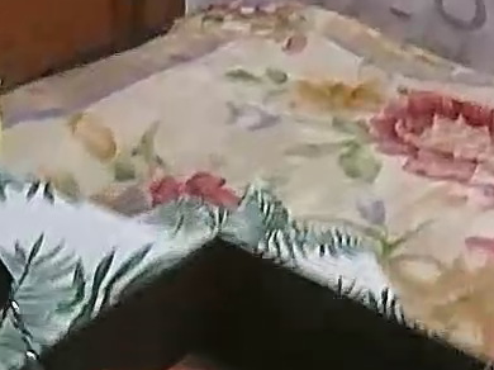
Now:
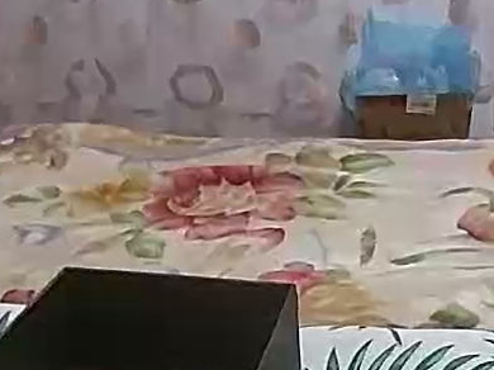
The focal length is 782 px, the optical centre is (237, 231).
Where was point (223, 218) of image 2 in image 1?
[450, 158]
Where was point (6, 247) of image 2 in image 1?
[215, 123]
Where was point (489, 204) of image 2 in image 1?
out of view
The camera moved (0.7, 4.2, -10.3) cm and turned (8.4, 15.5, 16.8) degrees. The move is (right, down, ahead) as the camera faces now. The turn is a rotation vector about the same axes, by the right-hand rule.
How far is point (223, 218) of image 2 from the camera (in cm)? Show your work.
In image 1: (450, 158)
Lens distortion: too large to triangulate
Depth by eye ≈ 126.8 cm
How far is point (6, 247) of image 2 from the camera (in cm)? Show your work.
In image 1: (215, 123)
Lens distortion: too large to triangulate
Depth by eye ≈ 118.1 cm
